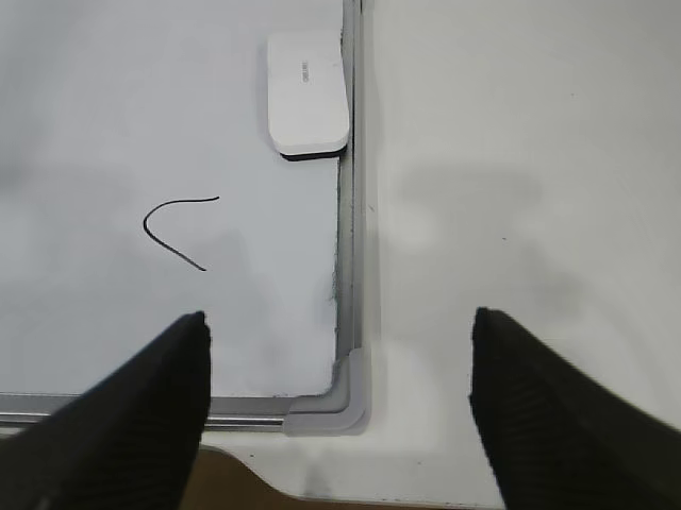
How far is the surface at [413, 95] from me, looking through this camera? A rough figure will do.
Roughly 45 centimeters

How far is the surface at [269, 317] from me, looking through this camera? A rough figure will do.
Roughly 34 centimeters

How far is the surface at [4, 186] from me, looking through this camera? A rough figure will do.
Roughly 41 centimeters

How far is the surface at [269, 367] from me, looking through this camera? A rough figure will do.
Roughly 32 centimeters

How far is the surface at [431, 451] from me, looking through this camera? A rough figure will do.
Roughly 30 centimeters

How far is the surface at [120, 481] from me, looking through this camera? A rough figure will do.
Roughly 8 centimeters

